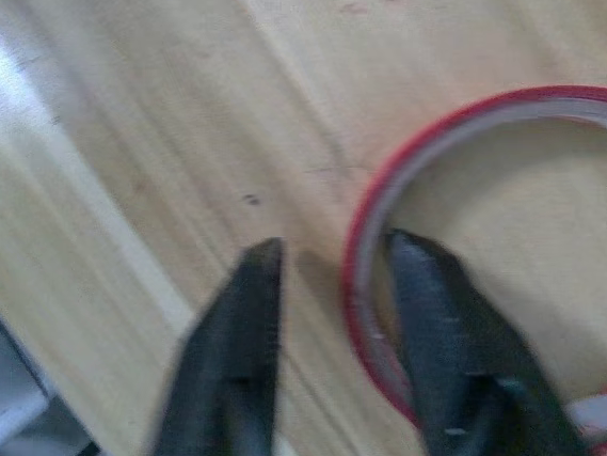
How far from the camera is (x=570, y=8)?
0.097 m

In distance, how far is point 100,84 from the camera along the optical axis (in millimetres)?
109

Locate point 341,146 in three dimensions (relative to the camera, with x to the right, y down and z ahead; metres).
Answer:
(0.010, -0.021, 0.107)

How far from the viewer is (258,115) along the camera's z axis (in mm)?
108

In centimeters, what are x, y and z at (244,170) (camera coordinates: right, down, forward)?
(-1.5, -1.5, 11.0)

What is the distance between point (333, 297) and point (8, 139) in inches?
3.94

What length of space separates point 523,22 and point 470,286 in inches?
2.63

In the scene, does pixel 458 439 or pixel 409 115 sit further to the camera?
pixel 409 115

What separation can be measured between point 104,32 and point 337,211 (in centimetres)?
7.7

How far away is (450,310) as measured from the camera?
0.233 feet

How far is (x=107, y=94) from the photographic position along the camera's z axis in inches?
4.31

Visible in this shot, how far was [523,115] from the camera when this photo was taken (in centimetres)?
9.9

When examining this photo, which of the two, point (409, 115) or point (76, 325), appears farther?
point (76, 325)

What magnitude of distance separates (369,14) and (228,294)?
0.074 m

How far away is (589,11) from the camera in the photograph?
9.7 centimetres

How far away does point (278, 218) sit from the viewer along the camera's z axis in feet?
0.366
